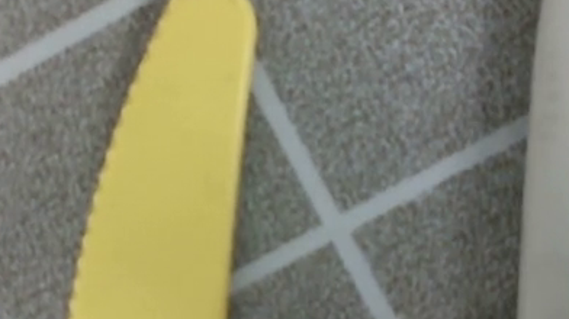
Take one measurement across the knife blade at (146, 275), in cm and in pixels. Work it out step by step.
True size ≈ 2.1 cm
Edge pixels: (77, 270), (229, 281)
Apparent size = √((229 − 77)² + (281 − 270)²) = 152 px
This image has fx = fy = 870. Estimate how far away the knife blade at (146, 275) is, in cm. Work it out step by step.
Distance = focal length × true size ÷ apparent size = 870 × 2.1 ÷ 152 = 12.0 cm
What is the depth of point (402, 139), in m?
0.121
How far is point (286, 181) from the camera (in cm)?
12.3
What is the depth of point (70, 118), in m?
0.124
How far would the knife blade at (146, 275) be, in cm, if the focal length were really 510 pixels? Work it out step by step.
Distance = focal length × true size ÷ apparent size = 510 × 2.1 ÷ 152 = 7.0 cm
